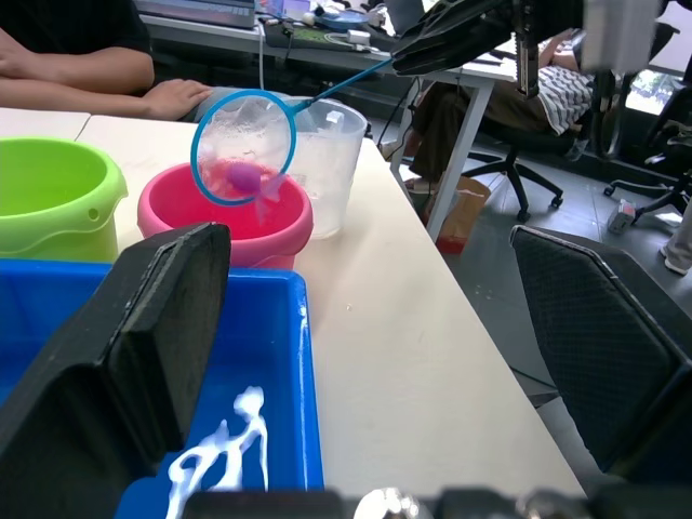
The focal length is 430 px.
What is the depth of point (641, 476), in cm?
6.5
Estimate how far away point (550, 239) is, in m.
0.08
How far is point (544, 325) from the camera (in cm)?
8.8
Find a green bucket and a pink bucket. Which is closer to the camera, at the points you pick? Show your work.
Green bucket: pixel (47, 226), depth: about 24.3 cm
Pink bucket: pixel (171, 202), depth: about 29.8 cm
Comparison: 24.3 < 29.8
Answer: green bucket
